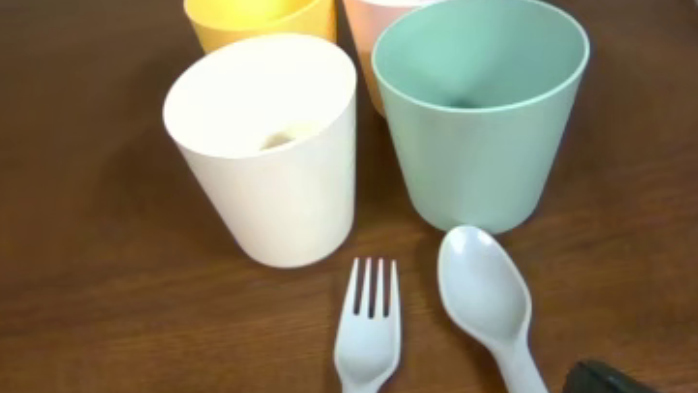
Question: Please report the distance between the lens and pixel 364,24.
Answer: Pixel 364,24 has a depth from the camera of 30.0 centimeters.

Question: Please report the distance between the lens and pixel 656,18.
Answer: Pixel 656,18 has a depth from the camera of 37.8 centimeters.

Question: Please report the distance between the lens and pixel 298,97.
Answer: Pixel 298,97 has a depth from the camera of 28.5 centimeters.

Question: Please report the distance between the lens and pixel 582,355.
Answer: Pixel 582,355 has a depth from the camera of 24.6 centimeters.

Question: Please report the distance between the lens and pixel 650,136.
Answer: Pixel 650,136 has a depth from the camera of 31.6 centimeters.

